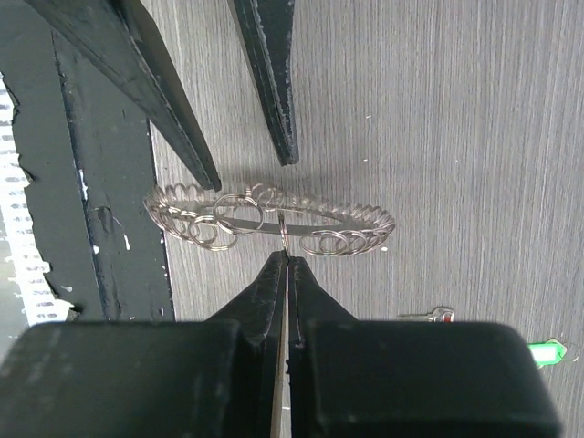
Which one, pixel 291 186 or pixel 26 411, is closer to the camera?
pixel 26 411

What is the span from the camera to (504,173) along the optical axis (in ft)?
0.996

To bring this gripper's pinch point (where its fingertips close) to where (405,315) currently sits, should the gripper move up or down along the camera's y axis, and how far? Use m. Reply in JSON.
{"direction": "down", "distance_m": 0.072}

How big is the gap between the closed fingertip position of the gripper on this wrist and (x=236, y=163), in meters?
0.159

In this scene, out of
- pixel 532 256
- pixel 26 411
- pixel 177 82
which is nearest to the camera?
pixel 26 411

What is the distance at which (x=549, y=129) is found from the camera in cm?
29.6

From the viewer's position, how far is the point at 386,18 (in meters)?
0.269

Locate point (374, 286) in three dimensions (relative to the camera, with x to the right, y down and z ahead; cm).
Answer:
(7.3, 6.1, 32.2)

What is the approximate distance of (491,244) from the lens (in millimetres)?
319

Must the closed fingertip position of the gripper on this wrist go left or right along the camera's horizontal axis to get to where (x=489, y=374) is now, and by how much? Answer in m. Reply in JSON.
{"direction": "right", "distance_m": 0.020}

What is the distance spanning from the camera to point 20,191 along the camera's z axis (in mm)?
283

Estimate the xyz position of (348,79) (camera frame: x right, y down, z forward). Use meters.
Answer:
(0.043, -0.108, 0.278)

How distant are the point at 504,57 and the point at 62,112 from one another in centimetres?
34.7

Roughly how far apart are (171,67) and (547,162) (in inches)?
12.49

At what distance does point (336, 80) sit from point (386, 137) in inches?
2.38

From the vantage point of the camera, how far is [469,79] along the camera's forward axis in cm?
28.3

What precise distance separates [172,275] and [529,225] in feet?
1.045

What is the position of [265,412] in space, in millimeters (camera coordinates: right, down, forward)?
(-6, 38, 70)

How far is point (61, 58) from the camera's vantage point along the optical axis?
26.1 cm

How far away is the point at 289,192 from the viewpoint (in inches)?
11.68

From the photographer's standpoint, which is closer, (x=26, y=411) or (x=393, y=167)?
(x=26, y=411)

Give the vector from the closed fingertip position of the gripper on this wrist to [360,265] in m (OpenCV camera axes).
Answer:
(0.063, 0.023, 0.167)

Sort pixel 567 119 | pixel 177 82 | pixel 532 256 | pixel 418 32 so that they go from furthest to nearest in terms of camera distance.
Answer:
pixel 532 256 → pixel 567 119 → pixel 418 32 → pixel 177 82

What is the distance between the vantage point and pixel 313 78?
0.907 ft

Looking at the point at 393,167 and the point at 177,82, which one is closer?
the point at 177,82

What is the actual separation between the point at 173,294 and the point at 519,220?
313 millimetres

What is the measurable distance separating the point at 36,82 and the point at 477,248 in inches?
15.13
